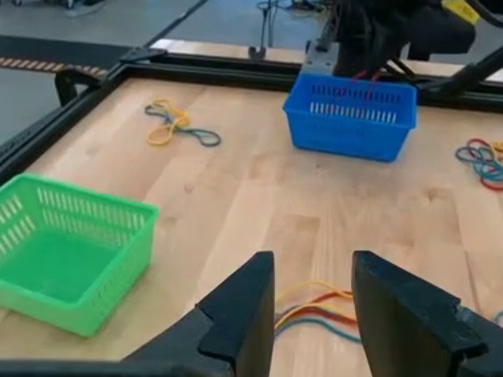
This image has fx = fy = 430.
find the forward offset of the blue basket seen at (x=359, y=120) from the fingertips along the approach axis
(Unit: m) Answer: 0.395 m forward.
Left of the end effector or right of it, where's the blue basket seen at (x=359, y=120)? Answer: I'm going with right.
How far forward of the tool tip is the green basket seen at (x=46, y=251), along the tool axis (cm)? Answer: That'd be 26.3 cm.
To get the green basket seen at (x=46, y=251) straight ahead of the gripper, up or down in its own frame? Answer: It's down.
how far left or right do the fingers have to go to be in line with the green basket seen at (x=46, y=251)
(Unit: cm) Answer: Close to 22.2 cm to the left.
